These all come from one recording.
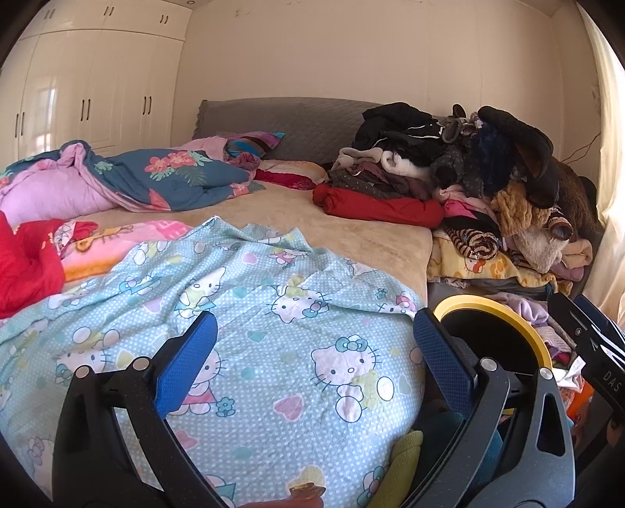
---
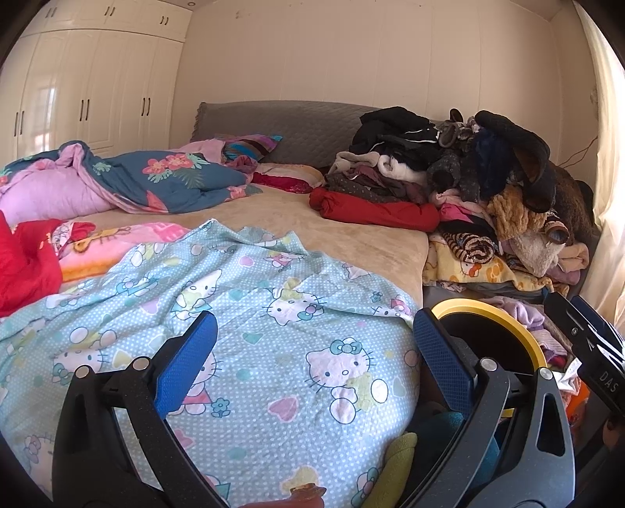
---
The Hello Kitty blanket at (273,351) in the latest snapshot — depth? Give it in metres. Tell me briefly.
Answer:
It's roughly 0.301 m from the lens.
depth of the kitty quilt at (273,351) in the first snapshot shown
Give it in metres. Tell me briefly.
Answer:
Around 0.296 m.
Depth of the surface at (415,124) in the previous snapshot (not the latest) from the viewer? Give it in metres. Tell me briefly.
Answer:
Maybe 1.022 m.
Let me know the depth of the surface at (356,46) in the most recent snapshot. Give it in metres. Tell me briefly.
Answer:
Looks like 1.382 m.
